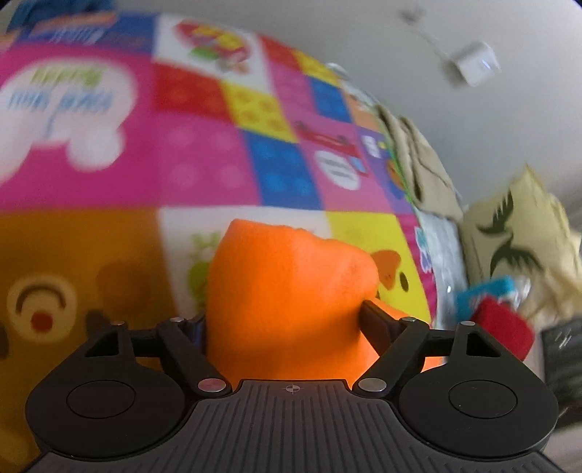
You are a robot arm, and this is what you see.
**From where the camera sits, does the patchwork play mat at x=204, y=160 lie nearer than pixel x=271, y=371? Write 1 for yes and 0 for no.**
0

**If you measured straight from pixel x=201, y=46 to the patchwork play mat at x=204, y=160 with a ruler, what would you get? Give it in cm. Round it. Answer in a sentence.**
The straight-line distance between pixel x=201, y=46 and the patchwork play mat at x=204, y=160 is 20 centimetres.

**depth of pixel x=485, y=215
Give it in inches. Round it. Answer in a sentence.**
Seen from the camera, pixel x=485, y=215 lies at a depth of 28 inches.

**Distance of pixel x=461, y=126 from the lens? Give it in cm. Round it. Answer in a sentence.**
In this image, the depth of pixel x=461, y=126 is roughly 88 centimetres.

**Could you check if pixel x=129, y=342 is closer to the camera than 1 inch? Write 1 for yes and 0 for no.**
0

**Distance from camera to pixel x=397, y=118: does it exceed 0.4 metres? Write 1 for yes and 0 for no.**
1

